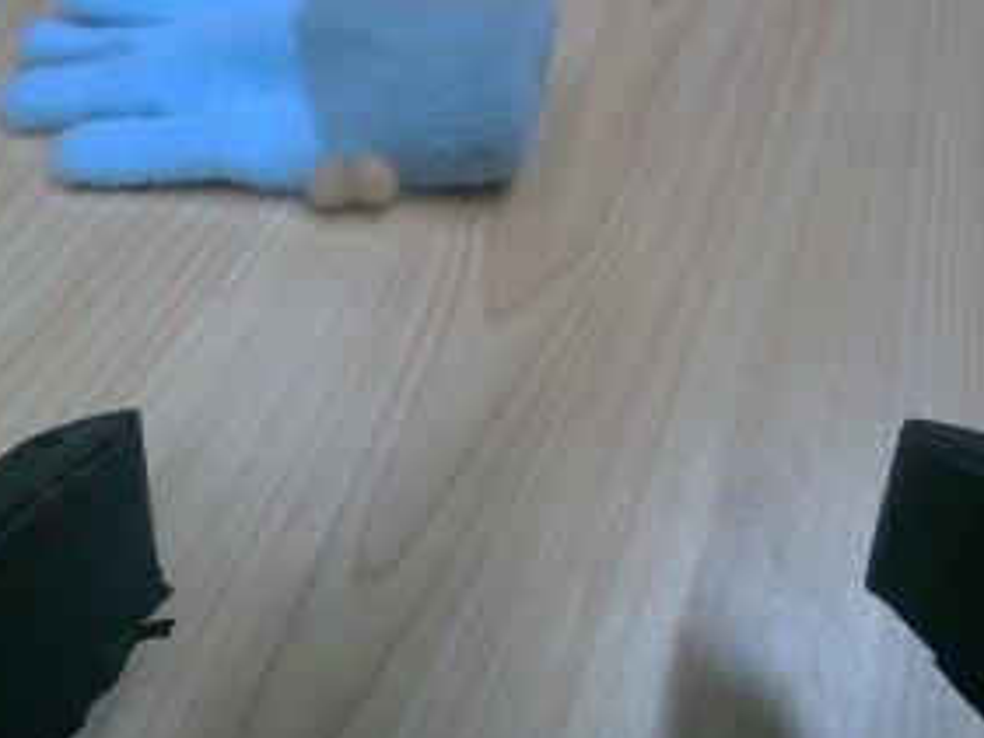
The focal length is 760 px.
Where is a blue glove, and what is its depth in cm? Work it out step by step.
Pixel: (351, 99)
Opposite edges: (1, 103), (541, 103)
Size in the image = 541 - 1 = 540 px
True size ≈ 12.5 cm
Depth = focal length × true size / size in the image = 760 × 12.5 / 540 = 17.6 cm
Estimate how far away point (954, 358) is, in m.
0.145
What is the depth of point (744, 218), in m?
0.166
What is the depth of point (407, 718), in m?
0.106
